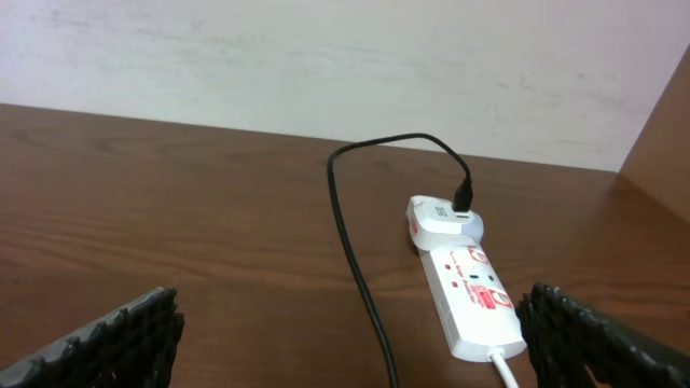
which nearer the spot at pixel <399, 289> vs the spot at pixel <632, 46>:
spot at pixel <399, 289>
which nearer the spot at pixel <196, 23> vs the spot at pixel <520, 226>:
spot at pixel <520, 226>
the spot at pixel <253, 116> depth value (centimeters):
59.4
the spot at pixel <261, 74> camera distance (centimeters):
55.9
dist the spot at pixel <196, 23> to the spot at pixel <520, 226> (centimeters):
54.0
